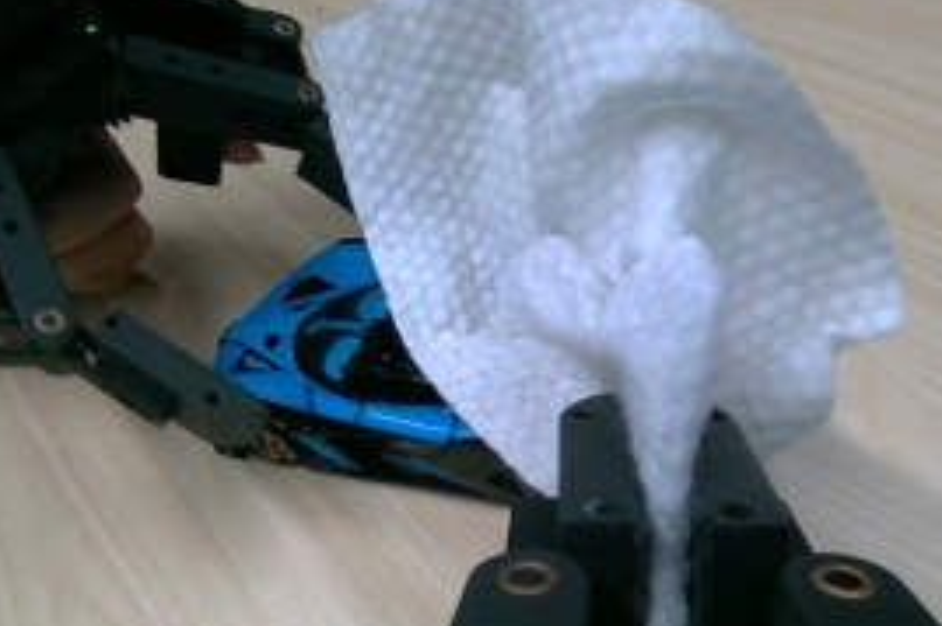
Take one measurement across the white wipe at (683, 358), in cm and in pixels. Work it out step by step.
Real size ≈ 7.4 cm
Endpoints: (483, 438), (897, 275)
Size in the image = sqrt((897 - 483)^2 + (438 - 275)^2) = 445 px
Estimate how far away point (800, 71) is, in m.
0.284
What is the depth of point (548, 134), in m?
0.116
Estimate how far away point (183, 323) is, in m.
0.252
